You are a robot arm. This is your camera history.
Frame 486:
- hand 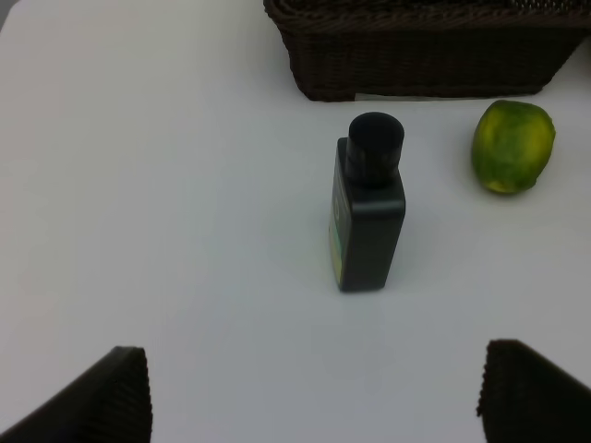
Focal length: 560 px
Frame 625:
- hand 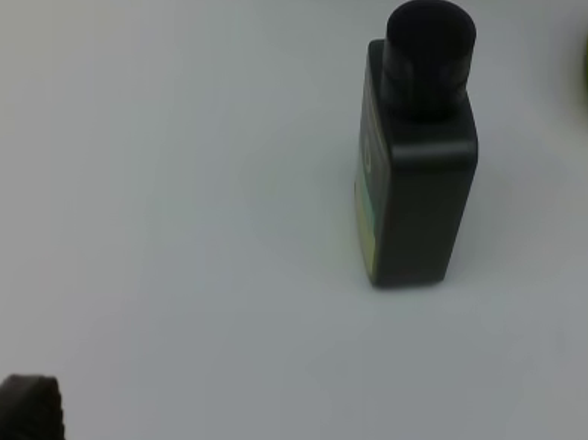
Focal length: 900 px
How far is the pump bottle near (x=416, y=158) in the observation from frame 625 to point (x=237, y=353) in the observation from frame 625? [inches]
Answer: It comes to 4.9 inches.
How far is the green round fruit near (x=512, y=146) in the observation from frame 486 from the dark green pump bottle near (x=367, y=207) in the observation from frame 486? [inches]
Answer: 6.5 inches or so.
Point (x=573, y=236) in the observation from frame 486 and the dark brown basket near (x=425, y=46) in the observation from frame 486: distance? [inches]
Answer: 7.7 inches
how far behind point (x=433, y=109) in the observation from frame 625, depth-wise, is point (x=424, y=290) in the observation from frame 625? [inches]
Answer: That's about 3.4 inches.
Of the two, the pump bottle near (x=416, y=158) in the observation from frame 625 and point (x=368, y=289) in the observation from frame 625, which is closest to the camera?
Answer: It looks like the pump bottle near (x=416, y=158) in the observation from frame 625 is nearer.
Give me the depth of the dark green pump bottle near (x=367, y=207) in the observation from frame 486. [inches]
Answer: I'd say 13.1 inches.
